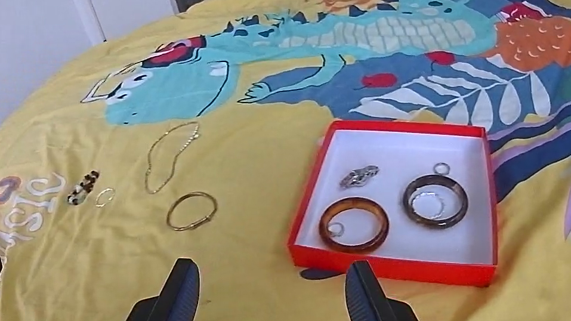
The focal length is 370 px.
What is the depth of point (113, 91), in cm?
85.9
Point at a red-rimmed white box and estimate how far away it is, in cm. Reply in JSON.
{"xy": [460, 253], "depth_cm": 33.1}
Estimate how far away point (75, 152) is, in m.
0.66
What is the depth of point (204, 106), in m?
0.67
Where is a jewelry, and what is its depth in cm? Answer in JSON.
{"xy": [341, 204], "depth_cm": 40.9}
